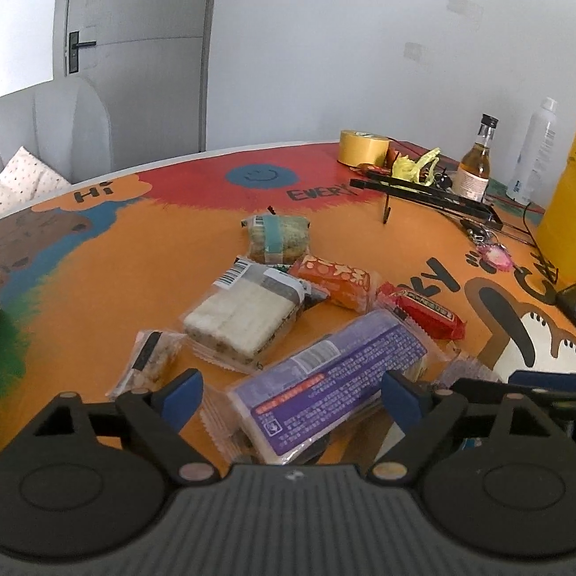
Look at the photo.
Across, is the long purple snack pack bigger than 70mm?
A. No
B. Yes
A.
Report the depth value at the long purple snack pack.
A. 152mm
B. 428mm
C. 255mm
A.
